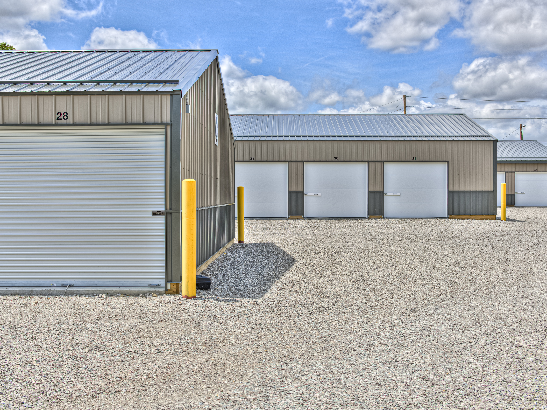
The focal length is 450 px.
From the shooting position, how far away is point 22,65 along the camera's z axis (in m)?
8.47

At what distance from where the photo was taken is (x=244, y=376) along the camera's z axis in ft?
11.9

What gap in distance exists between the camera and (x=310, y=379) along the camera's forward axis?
140 inches

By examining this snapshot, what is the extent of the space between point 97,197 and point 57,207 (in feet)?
2.11

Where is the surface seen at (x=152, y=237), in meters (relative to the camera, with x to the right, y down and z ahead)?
(-1.80, 0.48, 6.62)

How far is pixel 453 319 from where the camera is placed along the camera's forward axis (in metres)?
5.25

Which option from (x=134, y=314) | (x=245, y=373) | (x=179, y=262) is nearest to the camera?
(x=245, y=373)

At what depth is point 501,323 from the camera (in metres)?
5.07

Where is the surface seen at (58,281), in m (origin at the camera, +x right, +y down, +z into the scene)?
(-3.24, 1.15, 6.67)

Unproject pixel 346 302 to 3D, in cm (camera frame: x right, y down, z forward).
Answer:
(99, 132, 603)

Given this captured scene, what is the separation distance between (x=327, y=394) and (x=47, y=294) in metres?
4.93

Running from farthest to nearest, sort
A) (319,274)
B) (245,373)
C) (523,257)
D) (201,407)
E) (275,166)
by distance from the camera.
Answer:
1. (275,166)
2. (523,257)
3. (319,274)
4. (245,373)
5. (201,407)

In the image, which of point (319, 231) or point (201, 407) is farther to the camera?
point (319, 231)

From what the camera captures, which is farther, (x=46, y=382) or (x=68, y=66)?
(x=68, y=66)

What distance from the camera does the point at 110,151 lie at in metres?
6.69

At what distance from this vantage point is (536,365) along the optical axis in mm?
3868

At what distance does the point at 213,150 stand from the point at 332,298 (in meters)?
4.87

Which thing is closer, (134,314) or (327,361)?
(327,361)

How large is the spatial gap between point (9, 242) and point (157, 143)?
2.73 metres

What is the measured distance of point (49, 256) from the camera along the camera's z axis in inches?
264

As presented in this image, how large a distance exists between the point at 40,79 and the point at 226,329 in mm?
5150

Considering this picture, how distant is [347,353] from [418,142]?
1754 cm

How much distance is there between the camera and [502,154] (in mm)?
30471
